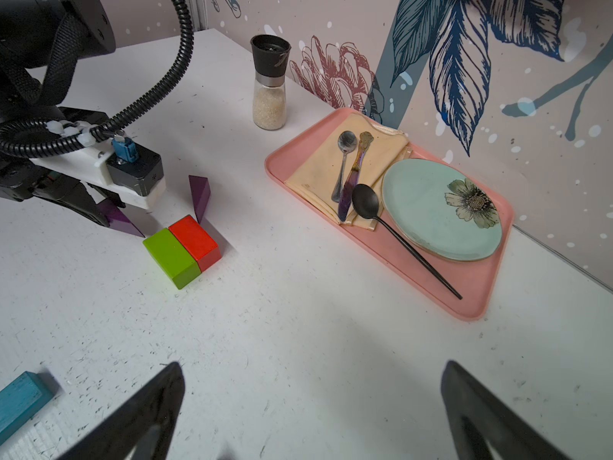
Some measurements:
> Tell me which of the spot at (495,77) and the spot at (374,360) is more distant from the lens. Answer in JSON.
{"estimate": "spot at (495,77)"}
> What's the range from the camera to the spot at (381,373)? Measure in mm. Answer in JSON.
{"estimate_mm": 285}
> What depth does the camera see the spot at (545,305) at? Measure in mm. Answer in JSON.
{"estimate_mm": 360}
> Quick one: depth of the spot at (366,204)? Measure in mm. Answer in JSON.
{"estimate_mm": 397}
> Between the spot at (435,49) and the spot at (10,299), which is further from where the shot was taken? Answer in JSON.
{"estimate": "spot at (435,49)"}
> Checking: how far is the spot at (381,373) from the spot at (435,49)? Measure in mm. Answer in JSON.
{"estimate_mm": 468}
